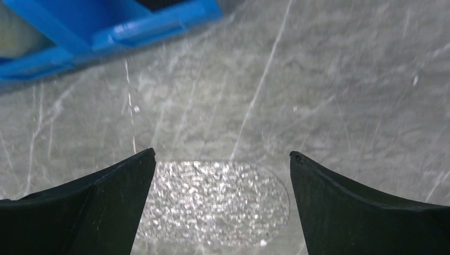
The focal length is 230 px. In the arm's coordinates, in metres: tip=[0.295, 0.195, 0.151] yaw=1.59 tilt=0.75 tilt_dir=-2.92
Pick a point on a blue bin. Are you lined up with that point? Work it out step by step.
Blue bin: pixel (93, 27)
Going straight down, the gripper lands at: (245, 126)
Offset right in the picture ≈ -0.160 m
Offset up in the picture ≈ 0.110 m
Picture right, in the arm's axes = (cos(yaw), sin(yaw)) = (cos(1.59), sin(1.59)) = (-0.019, 1.000)
Picture up, in the arm's axes = (-sin(yaw), cos(yaw)) = (-1.000, -0.019)
Move = offset right · picture right + offset up · picture up = -0.160 · (-0.019, 1.000) + 0.110 · (-1.000, -0.019) = (-0.107, -0.162) m
Goal = tip + move = (0.295, 0.195) + (-0.107, -0.162) = (0.188, 0.033) m
Length of the move = √((-0.107)² + (-0.162)²) = 0.194 m
Lined up (within 0.02 m)? 0.194 ≥ 0.02, so no
